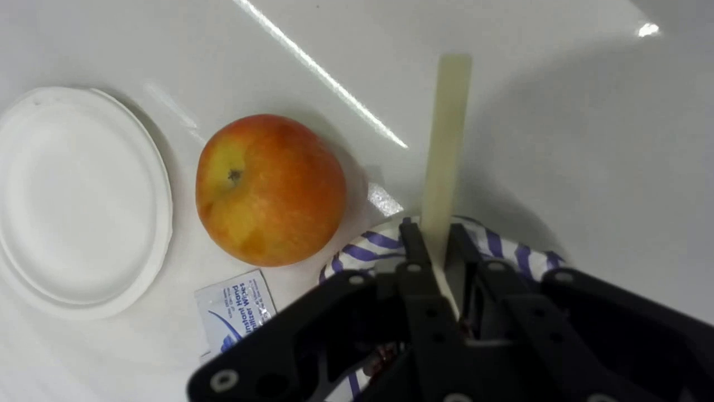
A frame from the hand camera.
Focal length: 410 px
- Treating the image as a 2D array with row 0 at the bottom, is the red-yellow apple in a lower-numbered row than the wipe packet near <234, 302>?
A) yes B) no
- B
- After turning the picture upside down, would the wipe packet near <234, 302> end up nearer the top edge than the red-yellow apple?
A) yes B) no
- A
